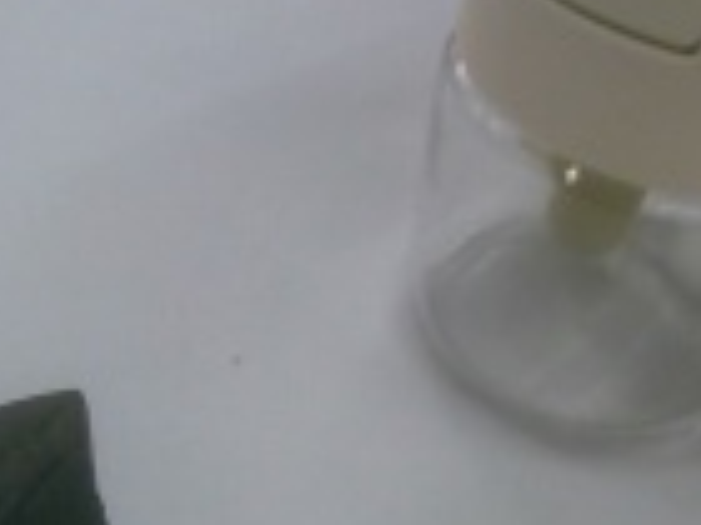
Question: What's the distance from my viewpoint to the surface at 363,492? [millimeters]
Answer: About 212 millimeters

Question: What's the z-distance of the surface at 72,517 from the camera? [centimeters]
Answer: About 8.4 centimeters

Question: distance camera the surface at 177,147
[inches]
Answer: About 11.4 inches

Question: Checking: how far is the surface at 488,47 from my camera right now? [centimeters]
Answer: About 18.7 centimeters

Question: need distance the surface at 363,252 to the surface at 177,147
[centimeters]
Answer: About 5.9 centimeters

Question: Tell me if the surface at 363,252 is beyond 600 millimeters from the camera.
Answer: No

